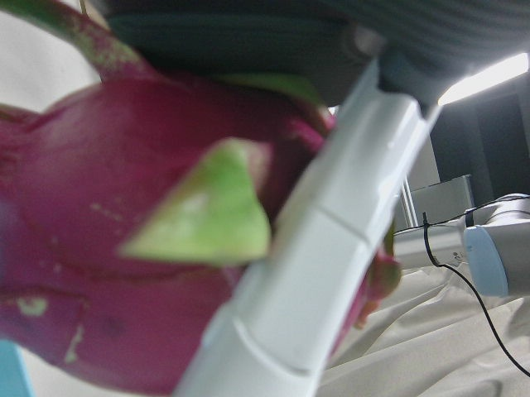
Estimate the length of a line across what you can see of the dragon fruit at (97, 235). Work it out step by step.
True size ~ 6.8 cm
Opposite edges: (48, 362), (160, 73)
Size in pixels = sqrt((160 - 48)**2 + (362 - 73)**2) = 310 px
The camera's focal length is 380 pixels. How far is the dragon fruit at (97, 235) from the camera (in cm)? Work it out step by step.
Depth = focal length * true size / size in pixels = 380 * 6.8 / 310 = 8.3 cm
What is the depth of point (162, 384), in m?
0.08
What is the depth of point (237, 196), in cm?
7.1
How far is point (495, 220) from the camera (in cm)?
64.6
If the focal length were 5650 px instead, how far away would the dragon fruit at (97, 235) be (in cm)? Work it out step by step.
Depth = focal length * true size / size in pixels = 5650 * 6.8 / 310 = 123.9 cm
